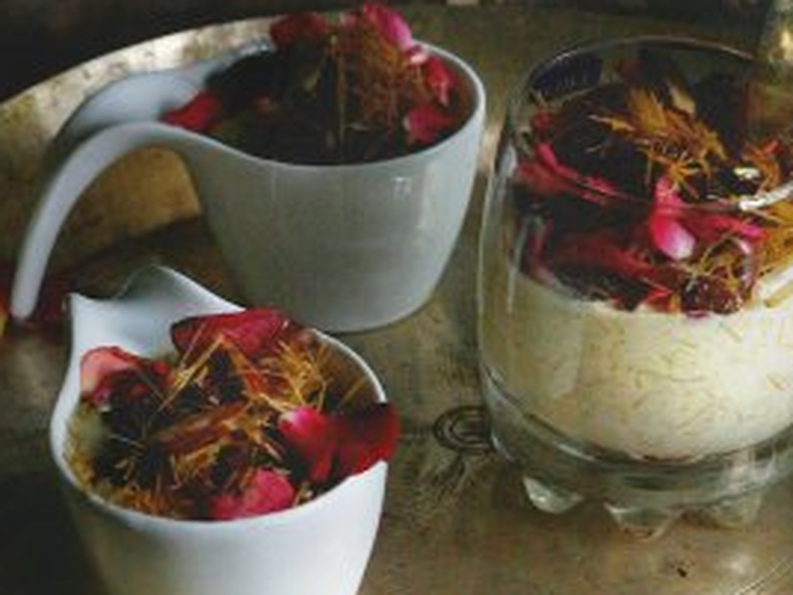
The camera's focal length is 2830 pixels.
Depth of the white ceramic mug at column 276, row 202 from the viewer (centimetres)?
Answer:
56.2 cm
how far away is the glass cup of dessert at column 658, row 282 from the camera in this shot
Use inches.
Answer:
20.4 in
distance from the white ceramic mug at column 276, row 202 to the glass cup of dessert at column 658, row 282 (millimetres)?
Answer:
89 mm
